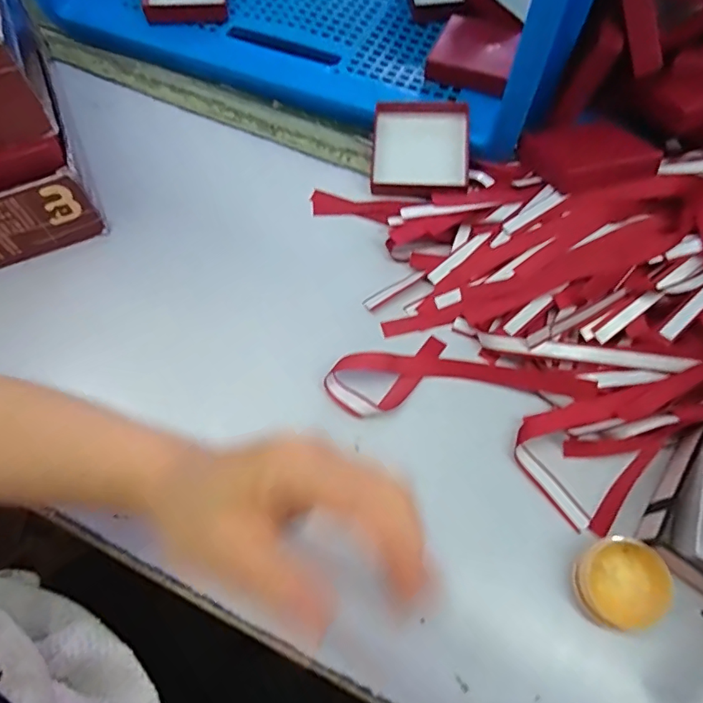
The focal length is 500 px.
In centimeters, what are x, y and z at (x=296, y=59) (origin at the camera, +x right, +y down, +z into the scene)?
(-6.0, -32.2, 55.0)

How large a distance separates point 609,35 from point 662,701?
496 mm

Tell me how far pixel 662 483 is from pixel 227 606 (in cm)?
32.1

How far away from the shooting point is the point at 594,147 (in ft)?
1.49

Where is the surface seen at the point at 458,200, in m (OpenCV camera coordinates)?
(0.098, -0.139, 0.454)

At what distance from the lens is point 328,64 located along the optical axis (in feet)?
1.80

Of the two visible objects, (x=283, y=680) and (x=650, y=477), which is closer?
(x=650, y=477)

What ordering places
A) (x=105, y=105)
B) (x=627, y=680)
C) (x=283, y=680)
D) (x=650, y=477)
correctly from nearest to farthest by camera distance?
(x=627, y=680) → (x=650, y=477) → (x=283, y=680) → (x=105, y=105)

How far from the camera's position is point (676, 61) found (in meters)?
0.43

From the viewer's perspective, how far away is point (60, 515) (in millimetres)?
355

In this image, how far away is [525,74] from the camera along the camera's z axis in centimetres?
42.3

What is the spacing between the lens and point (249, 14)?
592mm

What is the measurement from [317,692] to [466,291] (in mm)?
362

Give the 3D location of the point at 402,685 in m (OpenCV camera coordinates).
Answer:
(0.032, 0.209, 0.309)

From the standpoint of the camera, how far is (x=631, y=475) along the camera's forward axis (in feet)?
1.13

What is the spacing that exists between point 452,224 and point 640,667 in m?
0.35

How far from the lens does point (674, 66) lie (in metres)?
0.44

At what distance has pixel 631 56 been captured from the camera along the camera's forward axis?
16.53 inches

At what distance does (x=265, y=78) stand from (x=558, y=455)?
494mm

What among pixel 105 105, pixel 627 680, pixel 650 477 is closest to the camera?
pixel 627 680

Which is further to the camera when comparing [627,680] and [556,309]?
[556,309]

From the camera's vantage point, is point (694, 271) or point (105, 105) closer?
point (694, 271)

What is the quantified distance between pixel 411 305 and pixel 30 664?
13.47 inches
